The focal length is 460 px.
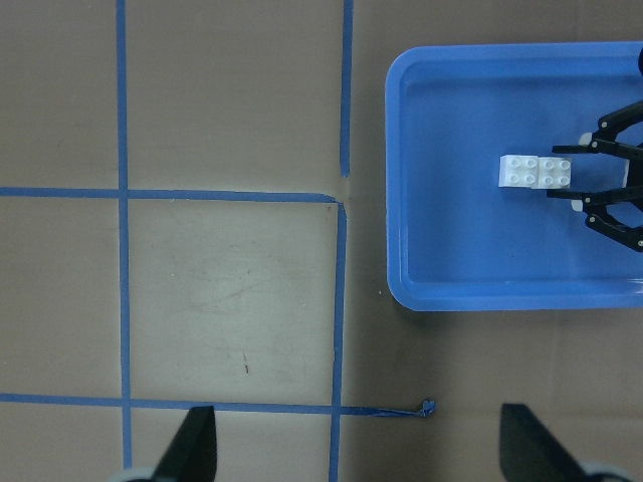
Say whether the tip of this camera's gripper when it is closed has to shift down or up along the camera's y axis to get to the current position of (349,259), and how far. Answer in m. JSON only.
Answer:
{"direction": "up", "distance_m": 0.037}

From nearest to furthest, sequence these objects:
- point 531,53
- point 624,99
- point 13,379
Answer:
point 531,53
point 624,99
point 13,379

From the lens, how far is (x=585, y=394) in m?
0.52

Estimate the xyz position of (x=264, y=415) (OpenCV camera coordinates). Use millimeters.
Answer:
(-70, 200, 529)

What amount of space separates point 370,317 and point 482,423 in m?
0.18

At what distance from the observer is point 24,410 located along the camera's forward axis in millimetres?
536

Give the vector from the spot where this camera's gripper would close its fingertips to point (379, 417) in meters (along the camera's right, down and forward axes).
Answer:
(0.049, 0.142, 0.366)

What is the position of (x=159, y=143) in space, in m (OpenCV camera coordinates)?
(-0.180, -0.105, 0.501)

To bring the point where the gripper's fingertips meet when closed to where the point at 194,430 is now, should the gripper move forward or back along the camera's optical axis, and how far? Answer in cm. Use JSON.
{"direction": "back", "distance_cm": 3.3}

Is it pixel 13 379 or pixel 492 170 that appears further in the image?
pixel 13 379

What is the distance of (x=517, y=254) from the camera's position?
1.651 ft

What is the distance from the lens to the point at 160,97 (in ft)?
1.63

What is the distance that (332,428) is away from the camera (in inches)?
20.83

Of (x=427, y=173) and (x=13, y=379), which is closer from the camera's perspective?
(x=427, y=173)

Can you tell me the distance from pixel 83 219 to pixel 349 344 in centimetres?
32.4

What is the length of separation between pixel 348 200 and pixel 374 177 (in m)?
0.04

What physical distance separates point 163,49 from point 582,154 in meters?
0.44

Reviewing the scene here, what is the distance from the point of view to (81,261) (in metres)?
0.52

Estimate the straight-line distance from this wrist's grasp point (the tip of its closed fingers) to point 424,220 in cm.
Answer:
36.3

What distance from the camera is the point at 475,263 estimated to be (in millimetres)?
505

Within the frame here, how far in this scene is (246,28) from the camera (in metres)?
0.49

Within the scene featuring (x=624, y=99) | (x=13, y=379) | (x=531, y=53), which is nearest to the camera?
(x=531, y=53)

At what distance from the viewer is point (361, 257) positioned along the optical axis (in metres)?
0.51

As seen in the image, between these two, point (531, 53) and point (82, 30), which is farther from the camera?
point (82, 30)

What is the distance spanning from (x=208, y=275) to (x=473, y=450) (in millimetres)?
359

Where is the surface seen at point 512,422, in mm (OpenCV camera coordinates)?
(55, 53, 136)

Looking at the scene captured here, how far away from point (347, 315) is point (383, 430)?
0.14 meters
